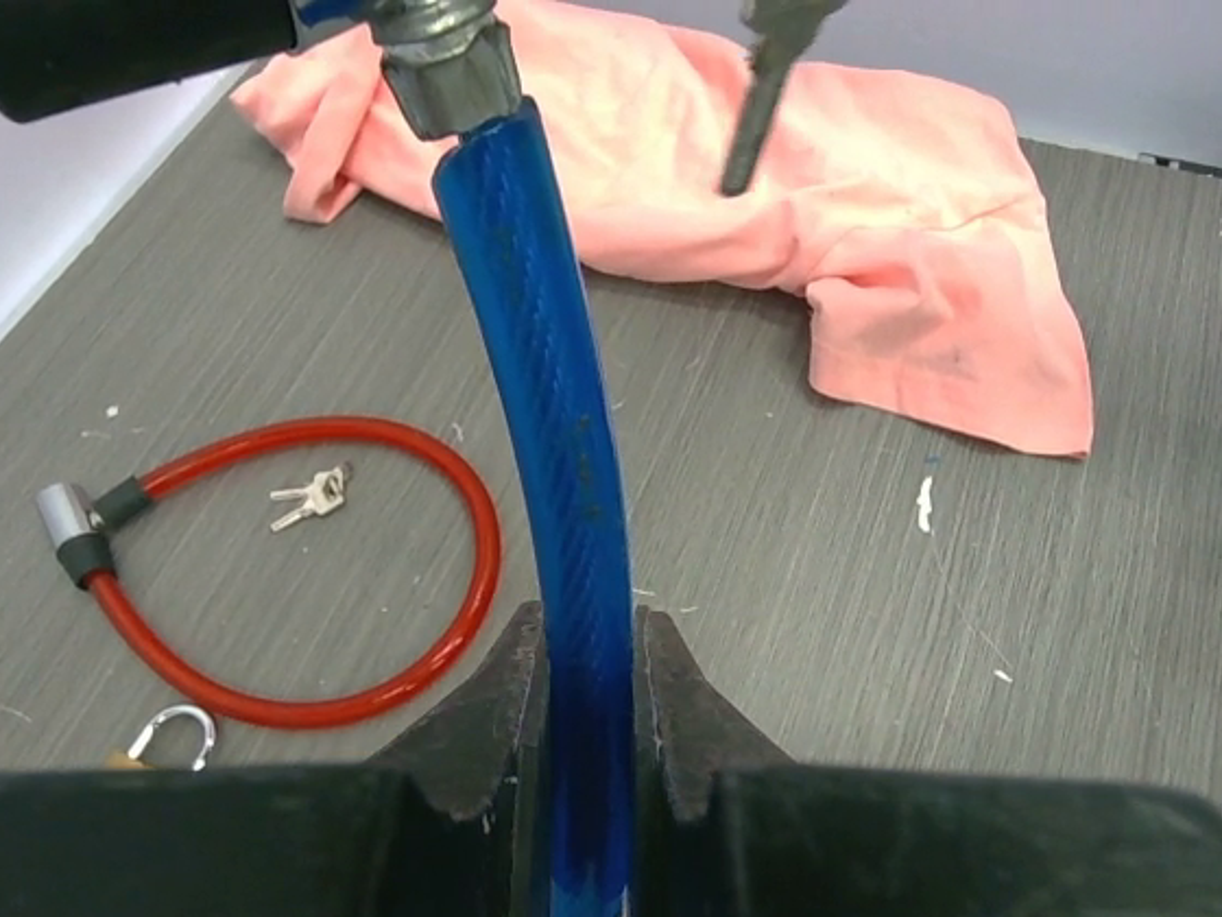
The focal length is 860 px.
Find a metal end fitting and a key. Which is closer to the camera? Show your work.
Metal end fitting: pixel (450, 60), depth ≈ 7.5 cm
Key: pixel (324, 496), depth ≈ 45.5 cm
Depths: 7.5 < 45.5
Closer to the camera: metal end fitting
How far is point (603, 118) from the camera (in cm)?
54.3
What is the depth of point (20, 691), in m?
0.42
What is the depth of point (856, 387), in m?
0.45
